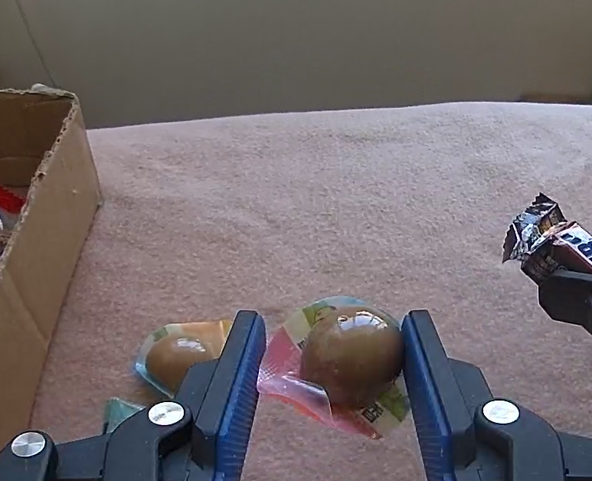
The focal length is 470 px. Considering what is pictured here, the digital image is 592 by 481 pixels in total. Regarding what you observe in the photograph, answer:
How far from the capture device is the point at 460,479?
69 mm

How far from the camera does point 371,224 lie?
24.6 centimetres

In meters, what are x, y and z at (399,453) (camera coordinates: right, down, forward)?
(0.038, 0.083, 0.167)

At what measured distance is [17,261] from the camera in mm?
148

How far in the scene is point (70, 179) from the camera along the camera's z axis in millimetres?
194

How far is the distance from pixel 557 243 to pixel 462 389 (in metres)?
0.091

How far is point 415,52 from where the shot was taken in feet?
2.374

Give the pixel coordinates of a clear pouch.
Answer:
(352, 358)

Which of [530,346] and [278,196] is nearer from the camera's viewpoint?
[530,346]

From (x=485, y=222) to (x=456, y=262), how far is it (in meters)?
0.038

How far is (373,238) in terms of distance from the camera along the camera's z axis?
240 millimetres

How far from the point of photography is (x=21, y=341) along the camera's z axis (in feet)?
0.504

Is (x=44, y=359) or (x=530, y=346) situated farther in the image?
(x=530, y=346)

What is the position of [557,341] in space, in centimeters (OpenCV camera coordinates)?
(12.5, 5.1, 20.0)

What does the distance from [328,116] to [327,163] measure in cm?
5.0

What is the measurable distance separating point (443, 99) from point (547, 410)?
73.5cm

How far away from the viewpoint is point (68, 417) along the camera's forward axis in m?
0.166

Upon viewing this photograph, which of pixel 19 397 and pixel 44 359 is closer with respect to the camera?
pixel 19 397

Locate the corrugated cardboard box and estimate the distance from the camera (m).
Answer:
(52,245), 0.180 m
